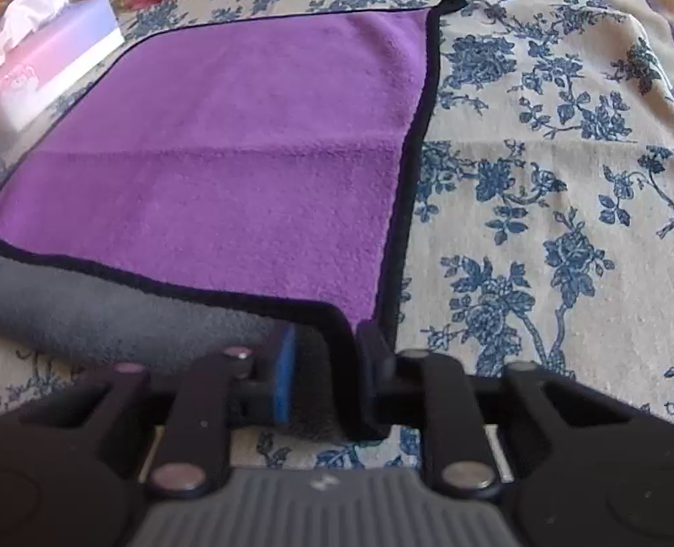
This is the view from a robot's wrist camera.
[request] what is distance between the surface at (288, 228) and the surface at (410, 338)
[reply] 7.4 cm
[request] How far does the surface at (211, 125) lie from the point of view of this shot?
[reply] 27.4 cm
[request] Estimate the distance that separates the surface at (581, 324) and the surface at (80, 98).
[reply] 38.3 cm
